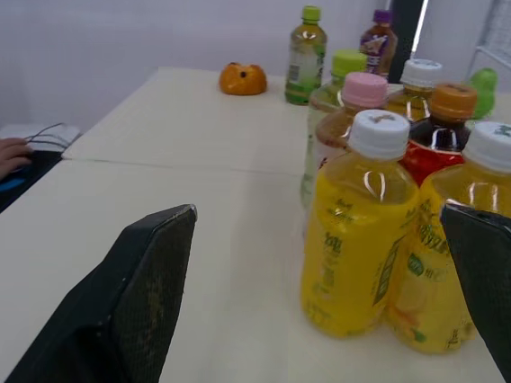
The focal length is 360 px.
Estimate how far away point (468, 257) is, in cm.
8.8
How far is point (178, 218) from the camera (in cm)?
8.9
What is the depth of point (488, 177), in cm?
18.0
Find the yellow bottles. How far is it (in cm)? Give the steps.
Position in the image: (361, 226)
Edge pixels: (310, 214), (407, 232)
Span in the image = sqrt((407 - 310)**2 + (232 - 214)**2) = 99 px
Physical span ~ 5.8 cm
Depth = focal length * physical span / span in the image = 360 * 5.8 / 99 = 21.1 cm
